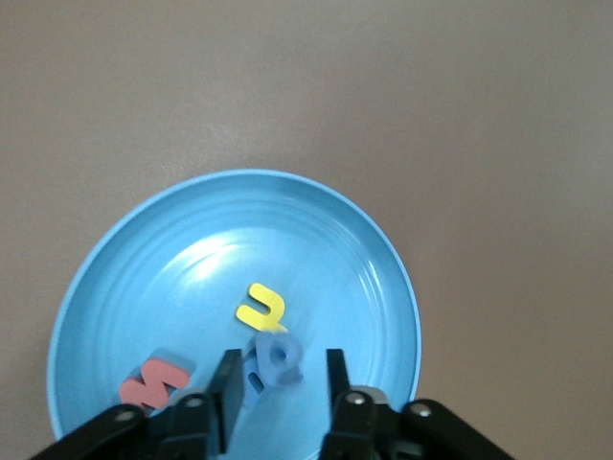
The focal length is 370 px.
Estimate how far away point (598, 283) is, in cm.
31.9
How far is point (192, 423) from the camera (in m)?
0.104
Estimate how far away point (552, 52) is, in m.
0.329
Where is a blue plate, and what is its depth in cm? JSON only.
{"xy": [160, 287], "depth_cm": 20.4}
